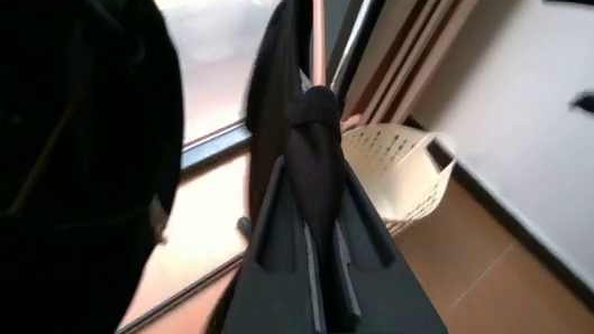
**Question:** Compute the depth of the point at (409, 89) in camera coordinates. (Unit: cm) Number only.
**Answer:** 131.3

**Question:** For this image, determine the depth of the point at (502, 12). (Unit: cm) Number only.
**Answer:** 112.7

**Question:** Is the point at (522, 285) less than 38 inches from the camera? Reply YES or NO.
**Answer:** NO.

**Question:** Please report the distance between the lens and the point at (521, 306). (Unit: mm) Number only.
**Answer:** 1365

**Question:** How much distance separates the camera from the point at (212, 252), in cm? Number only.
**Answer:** 125.7

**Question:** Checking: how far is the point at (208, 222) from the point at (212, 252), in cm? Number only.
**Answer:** 11.6

